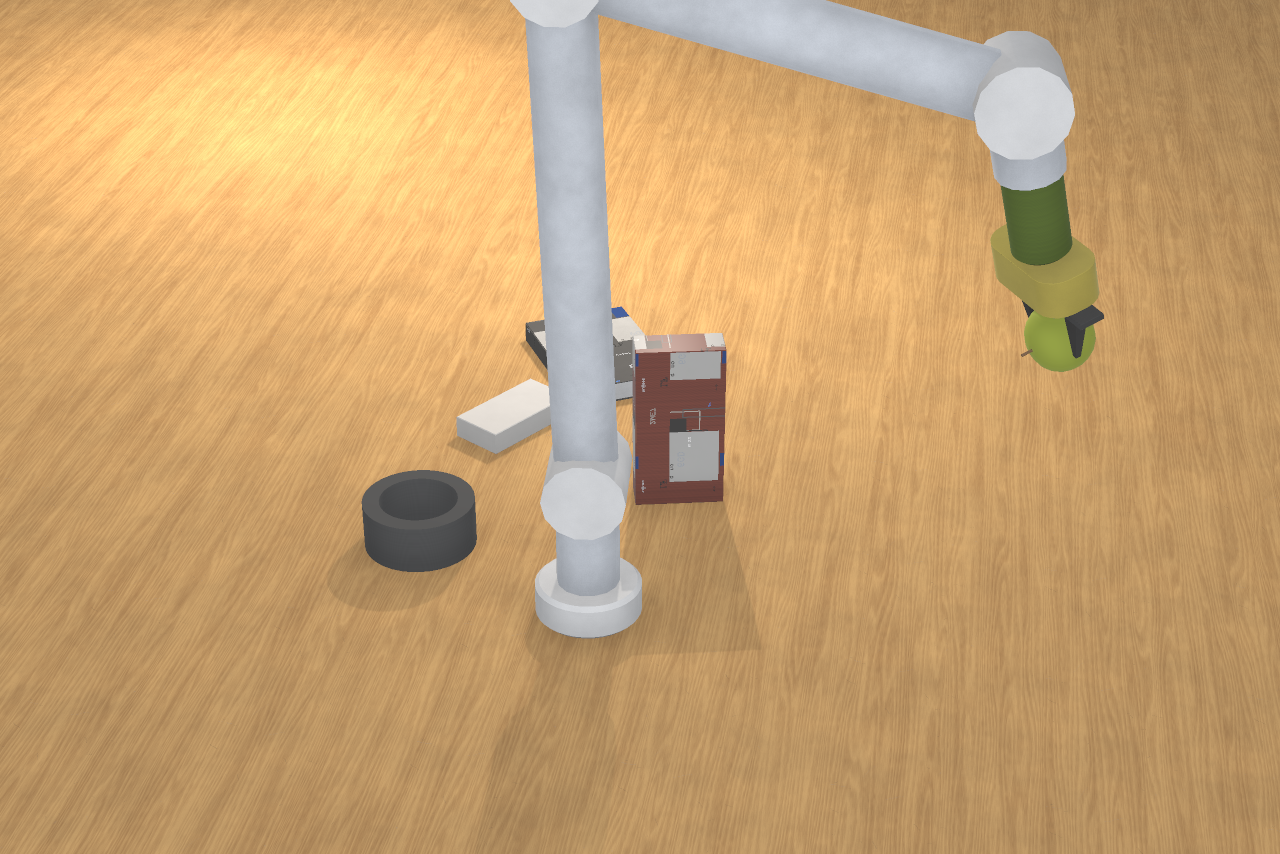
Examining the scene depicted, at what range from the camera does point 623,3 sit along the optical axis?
1.607 metres

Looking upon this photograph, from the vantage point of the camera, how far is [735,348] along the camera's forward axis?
2384 mm

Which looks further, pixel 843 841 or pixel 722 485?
pixel 722 485

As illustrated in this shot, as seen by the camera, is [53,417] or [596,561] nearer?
[596,561]

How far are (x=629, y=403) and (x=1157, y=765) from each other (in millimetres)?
758

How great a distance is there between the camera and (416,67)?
10.428 ft

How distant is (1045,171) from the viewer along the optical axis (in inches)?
63.89

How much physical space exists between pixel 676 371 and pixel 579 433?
237mm

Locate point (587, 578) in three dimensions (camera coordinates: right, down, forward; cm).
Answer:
(-4.7, 13.6, 188.2)

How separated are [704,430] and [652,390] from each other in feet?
0.229

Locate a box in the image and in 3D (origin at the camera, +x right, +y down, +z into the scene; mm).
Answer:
(507, 417), at (-139, -10, 2197)

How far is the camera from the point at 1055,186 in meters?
1.642

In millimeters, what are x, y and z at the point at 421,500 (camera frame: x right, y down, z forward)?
(-215, 72, 2056)

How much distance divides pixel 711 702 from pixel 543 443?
473 millimetres

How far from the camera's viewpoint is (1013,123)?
1.579 metres

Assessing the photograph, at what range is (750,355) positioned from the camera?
2.369 meters

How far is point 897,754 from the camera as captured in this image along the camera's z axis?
175.1 centimetres

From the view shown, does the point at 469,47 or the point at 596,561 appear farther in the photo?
the point at 469,47
